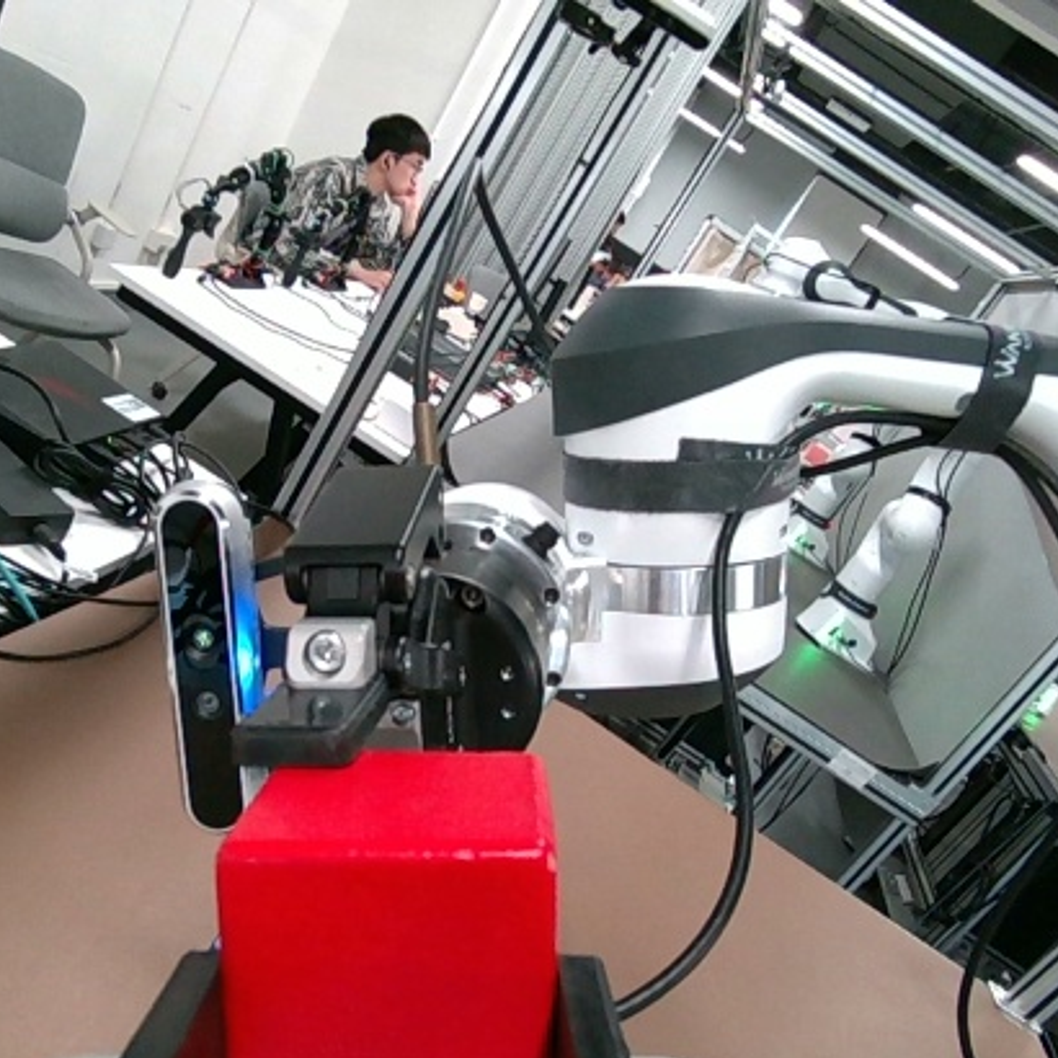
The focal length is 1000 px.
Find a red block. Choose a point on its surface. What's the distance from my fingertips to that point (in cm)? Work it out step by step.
Where the fingertips would meet: at (389, 1008), depth ≈ 16.4 cm
Red block: at (388, 883), depth ≈ 14.3 cm
Ahead = object depth - fingertip depth = 14.3 - 16.4 = -2.1 cm
Right of the fingertips ≈ 0.1 cm
Down from the fingertips ≈ -2.6 cm
Straight-line distance = sqrt(ahead^2 + right^2 + down^2) = sqrt((-2.1)^2 + 0.1^2 + (-2.6)^2) = 3.3 cm
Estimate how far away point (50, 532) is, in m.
0.998
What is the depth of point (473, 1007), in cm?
14.4
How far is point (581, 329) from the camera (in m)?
0.374
